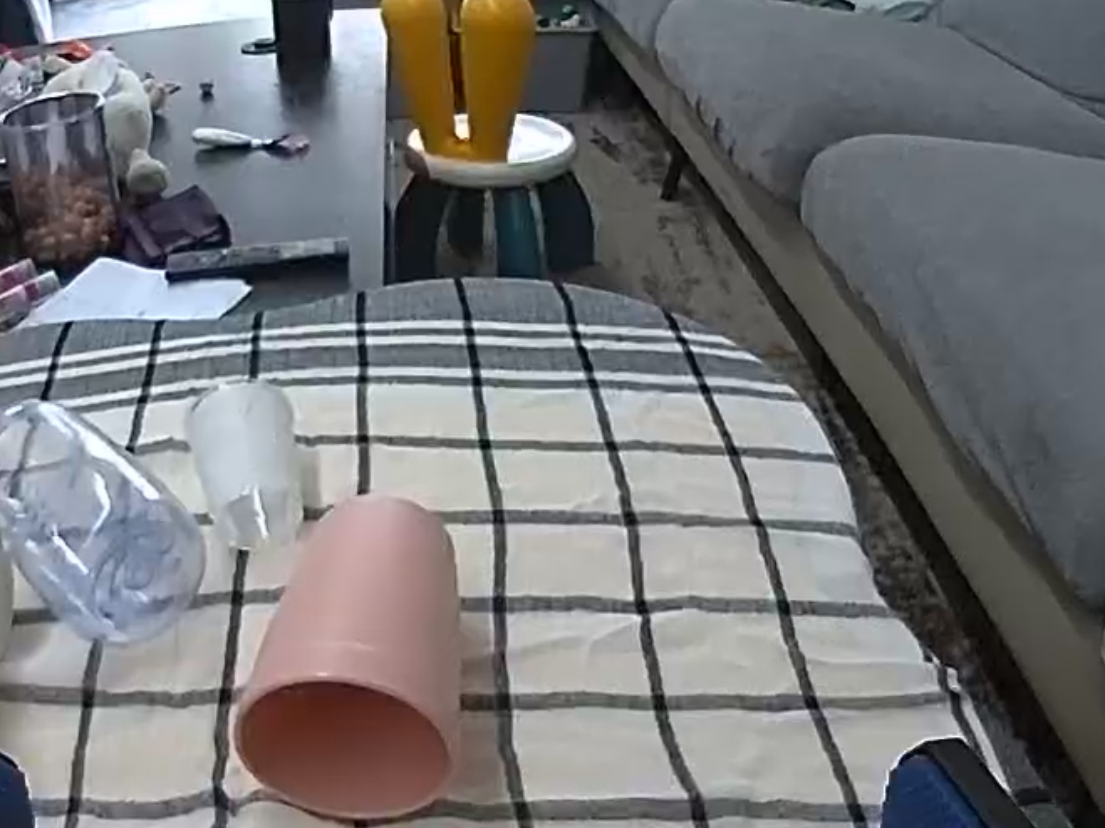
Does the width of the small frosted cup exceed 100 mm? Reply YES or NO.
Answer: NO
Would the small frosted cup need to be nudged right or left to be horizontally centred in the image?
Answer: right
